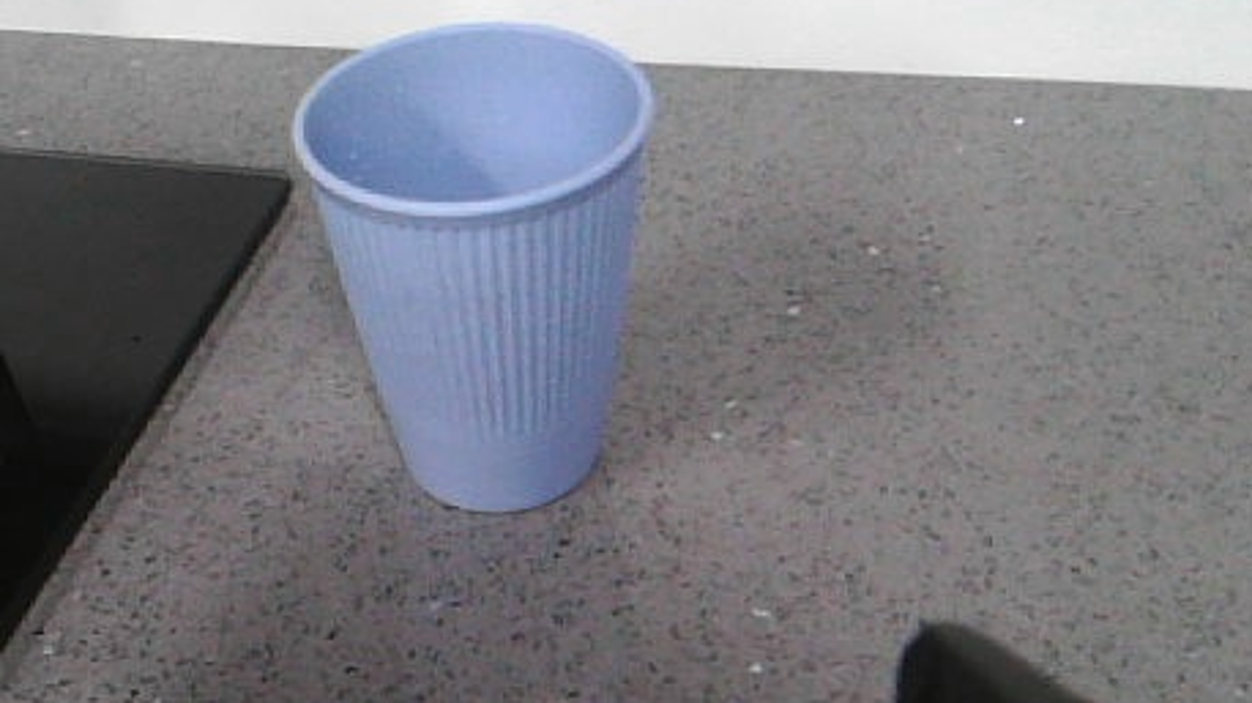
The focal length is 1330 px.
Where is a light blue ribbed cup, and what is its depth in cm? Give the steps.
Location: (471, 154)
Endpoints: (442, 29), (591, 466)
Size in the image = √((591 − 442)² + (466 − 29)²) = 462 px
Real size ≈ 11.8 cm
Distance = focal length × real size / size in the image = 1330 × 11.8 / 462 = 34.0 cm
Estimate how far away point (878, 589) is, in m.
0.324
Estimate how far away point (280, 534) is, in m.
0.354
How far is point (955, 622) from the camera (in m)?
0.315
